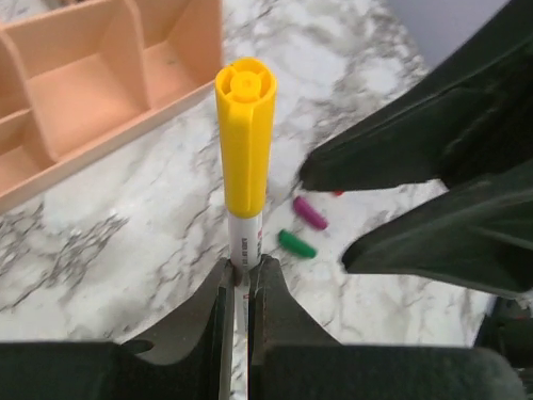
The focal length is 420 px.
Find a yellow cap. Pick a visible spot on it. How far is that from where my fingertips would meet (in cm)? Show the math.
Where the fingertips would meet: pixel (245, 267), depth ≈ 14.9 cm
Yellow cap: pixel (244, 86), depth ≈ 8.0 cm
Ahead = object depth − fingertip depth = 8.0 − 14.9 = -6.9 cm
Right of the fingertips ≈ 0.3 cm
Down from the fingertips ≈ -4.3 cm
Distance = √(ahead² + right² + down²) = √((-6.9)² + 0.3² + (-4.3)²) = 8.1 cm
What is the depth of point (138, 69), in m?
0.28
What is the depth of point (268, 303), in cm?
10.0
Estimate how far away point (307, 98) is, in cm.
46.4
